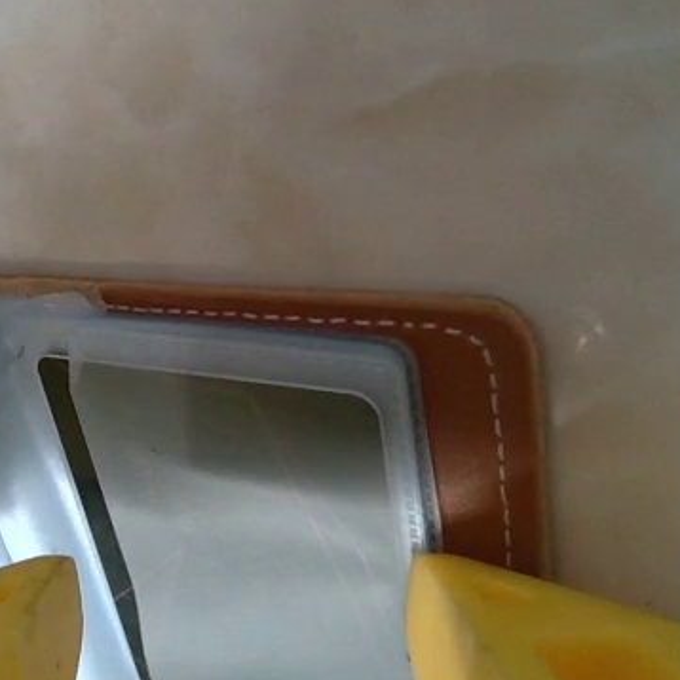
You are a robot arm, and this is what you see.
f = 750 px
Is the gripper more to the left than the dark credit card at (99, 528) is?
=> No.
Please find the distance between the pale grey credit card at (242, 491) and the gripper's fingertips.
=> 1.6 cm.
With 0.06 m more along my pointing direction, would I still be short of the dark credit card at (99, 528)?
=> No.
